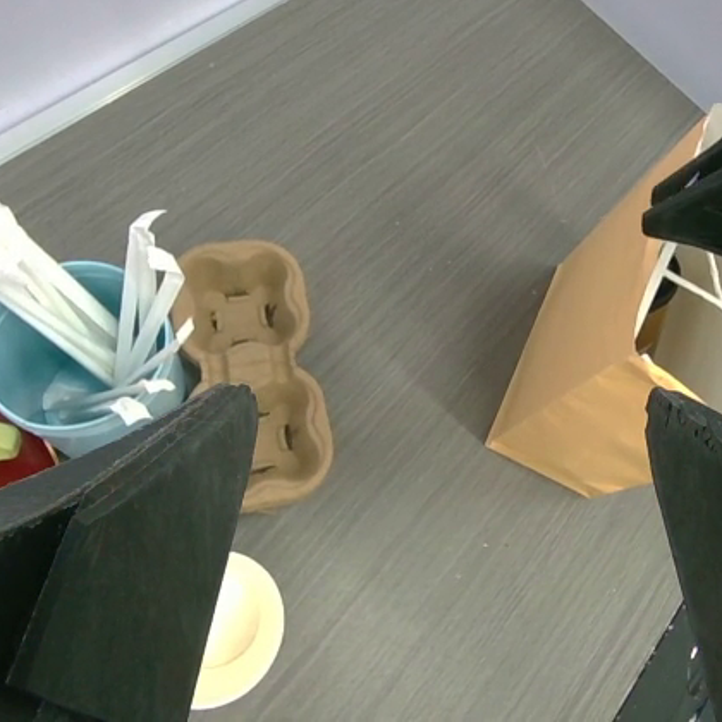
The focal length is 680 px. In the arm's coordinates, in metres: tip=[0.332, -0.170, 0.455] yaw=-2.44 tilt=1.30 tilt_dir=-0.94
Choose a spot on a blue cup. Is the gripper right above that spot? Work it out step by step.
Blue cup: pixel (21, 365)
Where the gripper would land: (312, 551)
Error right in the picture ≈ -0.200 m
Error up in the picture ≈ 0.100 m
Picture right, in the arm's axes = (cos(yaw), sin(yaw)) = (cos(-2.44), sin(-2.44)) = (-0.764, -0.645)
Picture up, in the arm's axes = (-sin(yaw), cos(yaw)) = (0.645, -0.764)
Move = error right × picture right + error up × picture up = -0.200 × (-0.764, -0.645) + 0.100 × (0.645, -0.764) = (0.217, 0.053) m
Target = tip + move = (0.332, -0.170) + (0.217, 0.053) = (0.549, -0.117) m
Length of the move = √(0.217² + 0.053²) = 0.223 m
Lined up (within 0.02 m)? 0.223 ≥ 0.02, so no
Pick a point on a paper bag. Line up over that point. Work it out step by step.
Paper bag: pixel (571, 420)
Where the gripper would land: (312, 551)
Error right in the picture ≈ 0.164 m
Error up in the picture ≈ 0.081 m
Picture right, in the arm's axes = (cos(yaw), sin(yaw)) = (cos(-2.44), sin(-2.44)) = (-0.764, -0.645)
Picture up, in the arm's axes = (-sin(yaw), cos(yaw)) = (0.645, -0.764)
Move = error right × picture right + error up × picture up = 0.164 × (-0.764, -0.645) + 0.081 × (0.645, -0.764) = (-0.073, -0.168) m
Target = tip + move = (0.332, -0.170) + (-0.073, -0.168) = (0.259, -0.338) m
Length of the move = √((-0.073)² + (-0.168)²) = 0.183 m
Lined up to begin with (within 0.02 m)? 0.183 ≥ 0.02, so no
